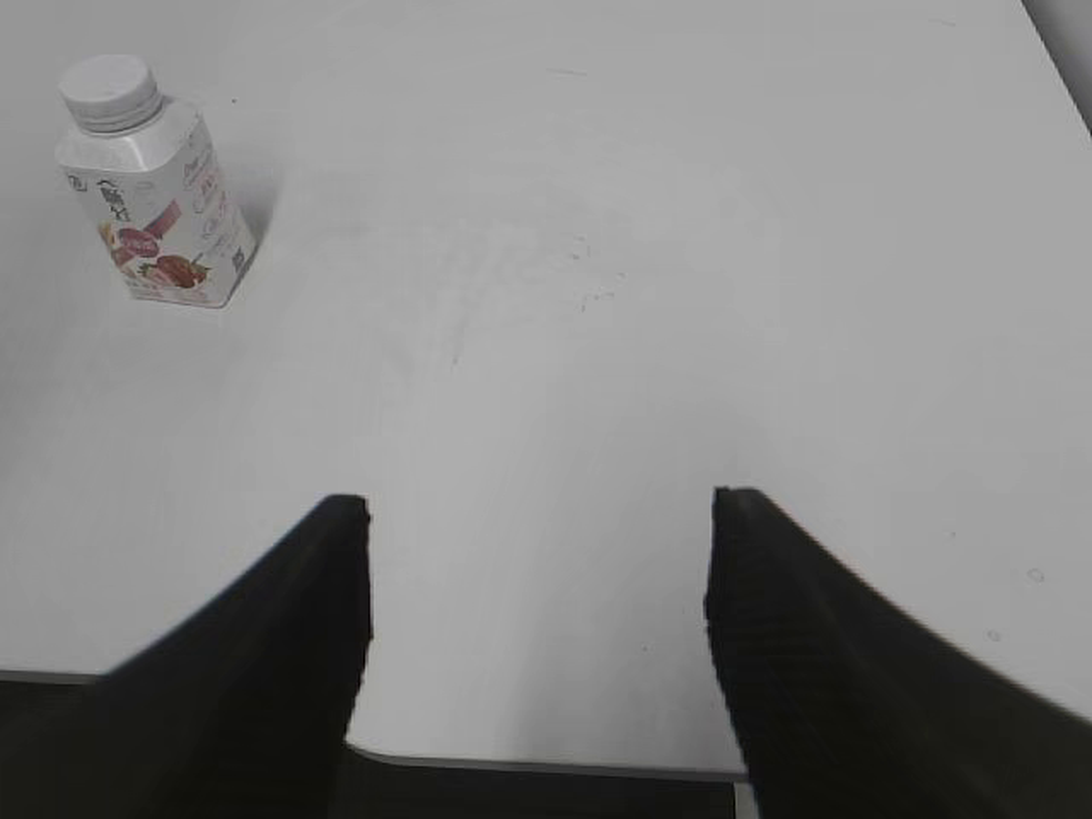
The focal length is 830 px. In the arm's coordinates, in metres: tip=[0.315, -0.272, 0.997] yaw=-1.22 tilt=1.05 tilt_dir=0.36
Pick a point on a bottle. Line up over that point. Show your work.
Bottle: pixel (133, 157)
Spot straight below the gripper: (551, 816)
Offset right in the image ≈ -0.184 m
Offset up in the image ≈ 0.261 m
Image right, in the arm's axes = (cos(yaw), sin(yaw)) = (cos(-1.22), sin(-1.22)) = (0.344, -0.939)
Image up, in the arm's axes = (-sin(yaw), cos(yaw)) = (0.939, 0.344)
Move = offset right · image right + offset up · image up = -0.184 · (0.344, -0.939) + 0.261 · (0.939, 0.344) = (0.182, 0.263) m
New position = tip + move = (0.315, -0.272) + (0.182, 0.263) = (0.497, -0.009) m
Length of the move = √(0.182² + 0.263²) = 0.320 m
Lined up already (within 0.02 m)? 0.320 ≥ 0.02, so no
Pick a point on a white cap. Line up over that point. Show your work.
White cap: pixel (111, 94)
Spot straight below the gripper: (551, 816)
Offset right in the image ≈ -0.185 m
Offset up in the image ≈ 0.273 m
Image right, in the arm's axes = (cos(yaw), sin(yaw)) = (cos(-1.22), sin(-1.22)) = (0.344, -0.939)
Image up, in the arm's axes = (-sin(yaw), cos(yaw)) = (0.939, 0.344)
Move = offset right · image right + offset up · image up = -0.185 · (0.344, -0.939) + 0.273 · (0.939, 0.344) = (0.193, 0.268) m
New position = tip + move = (0.315, -0.272) + (0.193, 0.268) = (0.508, -0.004) m
Length of the move = √(0.193² + 0.268²) = 0.330 m
Lined up already (within 0.02 m)? 0.330 ≥ 0.02, so no
